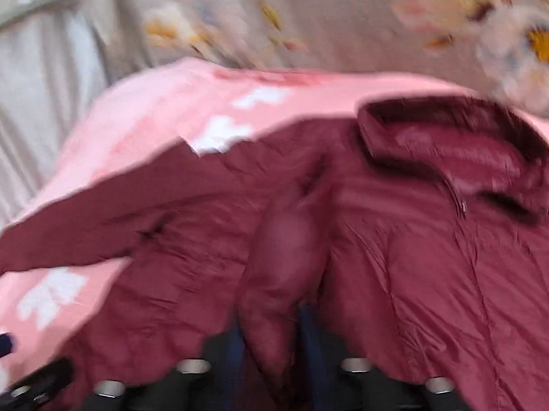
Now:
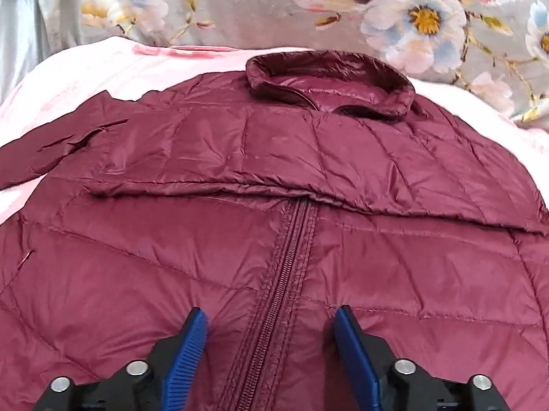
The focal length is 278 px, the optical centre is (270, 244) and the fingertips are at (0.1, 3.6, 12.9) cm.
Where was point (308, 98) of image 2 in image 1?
[438, 169]
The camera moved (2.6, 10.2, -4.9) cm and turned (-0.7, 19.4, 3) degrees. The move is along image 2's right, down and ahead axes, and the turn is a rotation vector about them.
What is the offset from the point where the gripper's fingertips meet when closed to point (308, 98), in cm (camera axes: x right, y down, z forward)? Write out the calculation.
Match in image 1: (438, 169)
Lens distortion: too large to triangulate
Depth ≈ 28.6 cm
Right of the camera ≈ 4.3 cm
Down from the camera ≈ -16.9 cm
From the fingertips = (right, down, depth) - fingertips = (4.3, -16.9, 28.6) - (0.1, 3.6, 12.9) = (4.2, -20.5, 15.7) cm
Between the fingers? no
